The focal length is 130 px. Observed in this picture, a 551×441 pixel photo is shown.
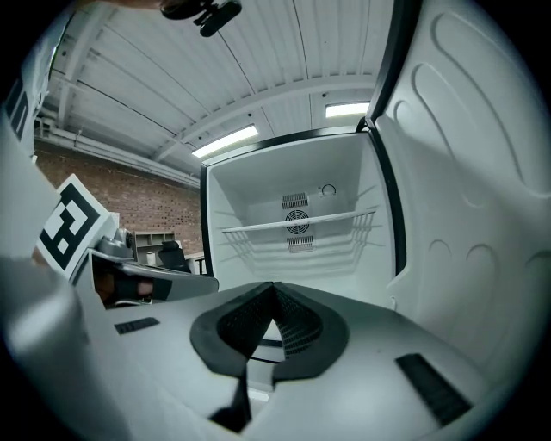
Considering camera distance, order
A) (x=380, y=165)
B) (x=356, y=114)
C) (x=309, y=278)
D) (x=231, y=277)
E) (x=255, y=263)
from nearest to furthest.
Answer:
(x=380, y=165) → (x=231, y=277) → (x=309, y=278) → (x=255, y=263) → (x=356, y=114)

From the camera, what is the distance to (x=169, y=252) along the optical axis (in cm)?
180.2

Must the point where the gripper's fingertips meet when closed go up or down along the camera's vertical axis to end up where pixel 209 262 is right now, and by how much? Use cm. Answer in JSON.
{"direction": "down", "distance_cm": 4.9}

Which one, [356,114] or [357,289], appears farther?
[356,114]

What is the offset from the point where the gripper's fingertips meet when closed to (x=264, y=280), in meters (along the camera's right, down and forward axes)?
(-0.027, 0.171, 0.333)

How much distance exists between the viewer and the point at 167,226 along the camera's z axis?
7.766 ft

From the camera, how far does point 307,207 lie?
431mm

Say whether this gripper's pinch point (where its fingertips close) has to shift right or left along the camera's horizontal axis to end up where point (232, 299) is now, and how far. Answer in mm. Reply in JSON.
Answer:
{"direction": "left", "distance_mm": 18}

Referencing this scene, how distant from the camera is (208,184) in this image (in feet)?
0.939

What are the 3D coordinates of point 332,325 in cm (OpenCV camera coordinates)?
(2.5, 4.6, 4.4)

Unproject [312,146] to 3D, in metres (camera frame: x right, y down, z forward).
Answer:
(0.080, -0.151, 0.250)

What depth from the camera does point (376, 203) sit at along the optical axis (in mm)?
224

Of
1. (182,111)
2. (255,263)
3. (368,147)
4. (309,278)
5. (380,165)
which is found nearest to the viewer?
(380,165)

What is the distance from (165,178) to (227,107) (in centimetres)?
216.1

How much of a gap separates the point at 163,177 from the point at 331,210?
10.769ft

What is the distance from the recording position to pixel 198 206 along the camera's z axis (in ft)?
11.113

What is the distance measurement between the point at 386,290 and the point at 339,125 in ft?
9.624

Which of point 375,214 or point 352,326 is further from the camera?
point 375,214

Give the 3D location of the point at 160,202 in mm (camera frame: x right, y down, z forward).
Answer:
(-2444, -325, 2263)

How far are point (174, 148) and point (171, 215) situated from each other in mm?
1483

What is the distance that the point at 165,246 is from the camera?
1.782 meters

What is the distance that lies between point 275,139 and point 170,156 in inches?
121.58

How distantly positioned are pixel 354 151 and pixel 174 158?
3.298 m

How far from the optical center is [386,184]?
0.177 meters

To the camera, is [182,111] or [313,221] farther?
[182,111]

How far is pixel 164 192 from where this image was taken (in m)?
2.359

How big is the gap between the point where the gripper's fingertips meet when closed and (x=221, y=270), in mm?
223
